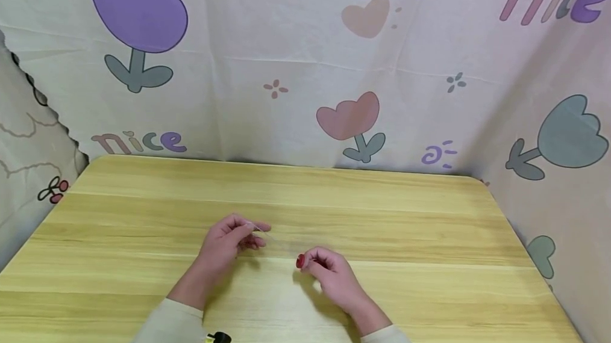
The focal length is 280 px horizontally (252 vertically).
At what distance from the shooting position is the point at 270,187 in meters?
0.65

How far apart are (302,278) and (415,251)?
244 mm

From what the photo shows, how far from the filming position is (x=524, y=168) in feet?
2.03

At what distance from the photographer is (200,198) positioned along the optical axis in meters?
0.61

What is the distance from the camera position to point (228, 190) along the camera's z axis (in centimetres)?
63.6

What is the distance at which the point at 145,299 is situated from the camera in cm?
45.8

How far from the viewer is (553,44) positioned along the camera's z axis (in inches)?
20.21

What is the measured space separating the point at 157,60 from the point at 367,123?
45.3 centimetres

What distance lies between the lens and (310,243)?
561mm

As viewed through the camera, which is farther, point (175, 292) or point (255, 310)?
point (255, 310)

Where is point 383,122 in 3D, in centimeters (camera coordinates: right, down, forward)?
(18.5, -12.9, 66.0)

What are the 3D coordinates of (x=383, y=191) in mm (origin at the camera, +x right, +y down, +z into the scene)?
(195, 56, 693)

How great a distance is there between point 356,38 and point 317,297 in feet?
1.70

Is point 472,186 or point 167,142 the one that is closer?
point 167,142

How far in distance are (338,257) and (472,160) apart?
52.1cm

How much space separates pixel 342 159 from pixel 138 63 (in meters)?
0.50

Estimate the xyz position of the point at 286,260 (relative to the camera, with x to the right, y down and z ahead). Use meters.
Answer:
(-0.035, 0.189, 0.531)

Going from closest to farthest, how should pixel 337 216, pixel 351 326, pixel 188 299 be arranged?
pixel 188 299, pixel 351 326, pixel 337 216

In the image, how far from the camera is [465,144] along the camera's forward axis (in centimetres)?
71.2

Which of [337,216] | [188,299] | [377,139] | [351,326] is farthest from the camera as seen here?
[377,139]

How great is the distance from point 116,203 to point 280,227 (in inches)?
13.85

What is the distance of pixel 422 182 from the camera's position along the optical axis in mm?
747

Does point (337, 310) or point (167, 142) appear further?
point (167, 142)
